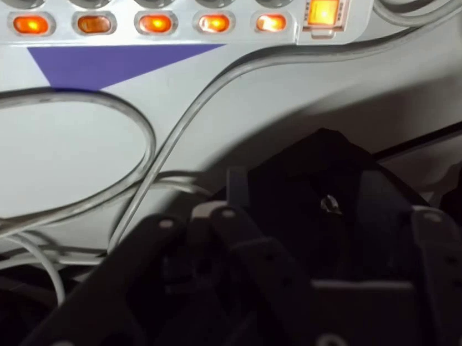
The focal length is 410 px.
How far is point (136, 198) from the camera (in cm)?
40.8
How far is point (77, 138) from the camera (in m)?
0.373
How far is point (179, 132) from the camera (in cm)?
38.0
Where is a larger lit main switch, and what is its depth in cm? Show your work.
Position in the image: (321, 11)
Opposite edges: (309, 11), (338, 11)
Apparent size = 338 - 309 = 29 px
True size ~ 2.2 cm
Depth = focal length * true size / apparent size = 410 * 2.2 / 29 = 31.1 cm
